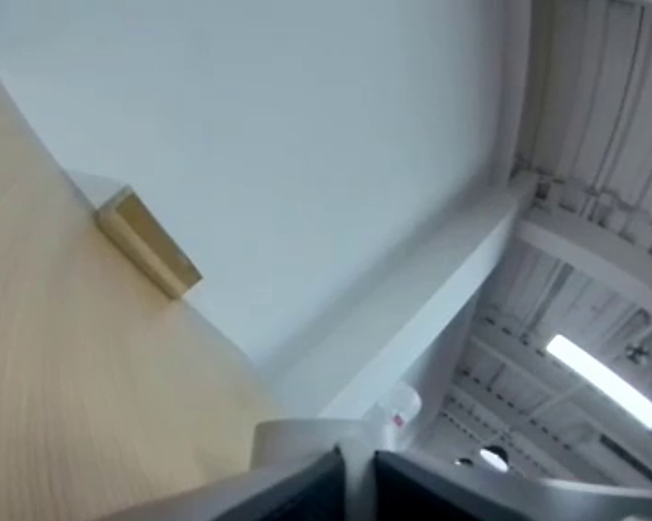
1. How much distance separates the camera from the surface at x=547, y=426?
2857 mm.
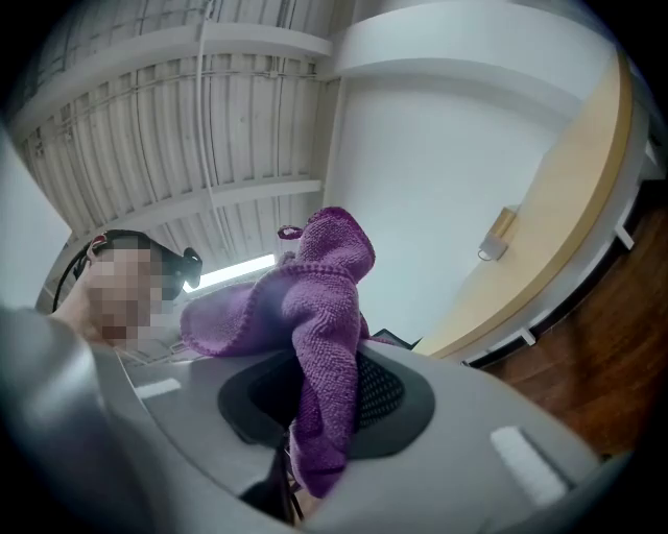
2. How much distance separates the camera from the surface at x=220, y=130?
1098 mm.
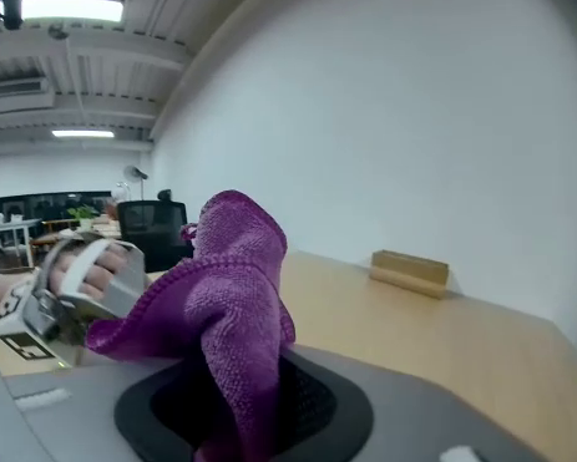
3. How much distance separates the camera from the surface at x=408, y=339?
277 mm.
